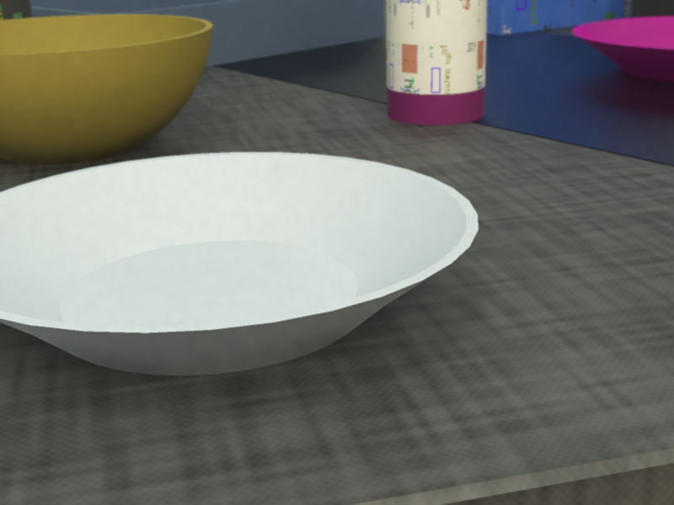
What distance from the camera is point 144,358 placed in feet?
0.697

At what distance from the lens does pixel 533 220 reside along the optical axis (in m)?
0.325

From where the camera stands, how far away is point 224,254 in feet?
0.951

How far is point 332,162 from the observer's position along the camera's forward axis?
1.025 feet

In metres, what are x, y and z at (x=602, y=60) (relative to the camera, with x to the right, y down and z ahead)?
(0.177, -0.128, 0.635)

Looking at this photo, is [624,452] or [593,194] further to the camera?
[593,194]

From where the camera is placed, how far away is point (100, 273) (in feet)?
0.912

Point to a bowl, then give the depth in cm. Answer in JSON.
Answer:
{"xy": [94, 83], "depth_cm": 37.3}

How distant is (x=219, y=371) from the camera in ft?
0.731

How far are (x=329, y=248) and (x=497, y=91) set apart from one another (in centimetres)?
28.5

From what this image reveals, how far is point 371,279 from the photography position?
0.262 m

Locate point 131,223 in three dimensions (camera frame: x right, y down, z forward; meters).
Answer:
(-0.065, -0.009, 0.301)

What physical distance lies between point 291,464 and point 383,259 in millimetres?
93

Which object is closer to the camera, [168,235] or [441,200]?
[441,200]

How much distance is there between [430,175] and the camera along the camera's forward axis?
382 mm

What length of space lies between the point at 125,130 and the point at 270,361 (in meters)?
0.205

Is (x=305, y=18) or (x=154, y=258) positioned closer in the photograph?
(x=154, y=258)

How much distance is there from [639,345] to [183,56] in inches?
9.44
